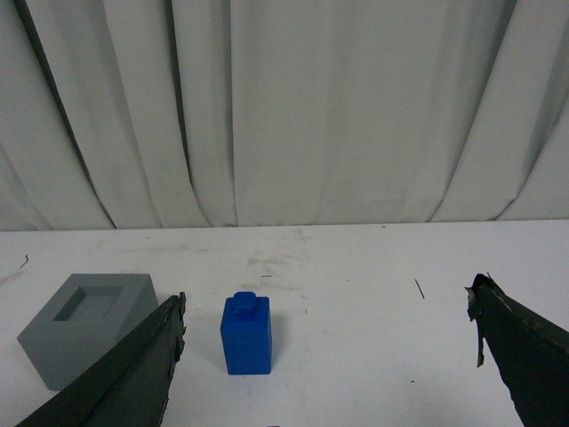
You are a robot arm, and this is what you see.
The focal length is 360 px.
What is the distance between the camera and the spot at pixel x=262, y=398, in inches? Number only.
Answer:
13.7
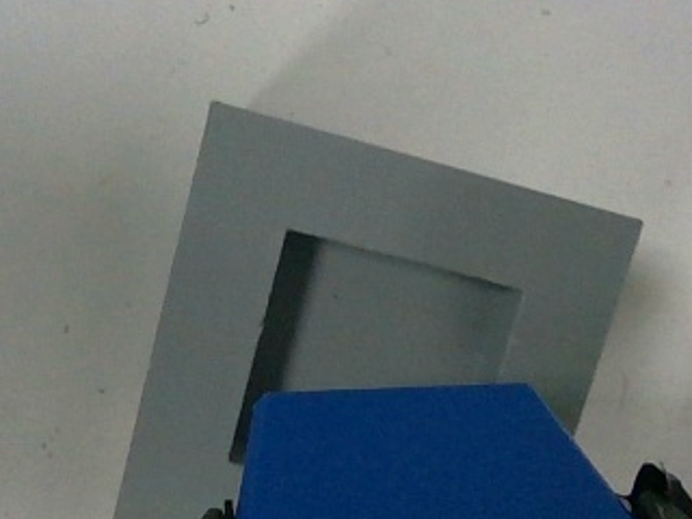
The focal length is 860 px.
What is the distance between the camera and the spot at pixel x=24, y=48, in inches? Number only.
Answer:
9.3
